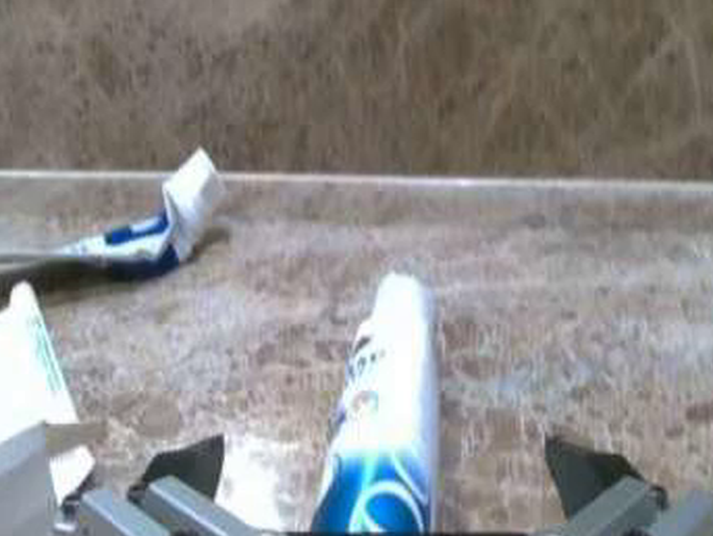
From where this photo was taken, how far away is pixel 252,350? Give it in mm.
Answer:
310 mm
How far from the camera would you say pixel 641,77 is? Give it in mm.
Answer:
385 mm
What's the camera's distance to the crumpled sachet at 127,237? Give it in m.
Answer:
0.357 m
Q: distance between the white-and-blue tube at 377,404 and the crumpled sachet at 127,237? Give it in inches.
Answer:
7.4 in
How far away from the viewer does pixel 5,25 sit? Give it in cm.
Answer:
42.2 cm
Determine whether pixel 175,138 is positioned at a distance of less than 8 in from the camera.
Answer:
no
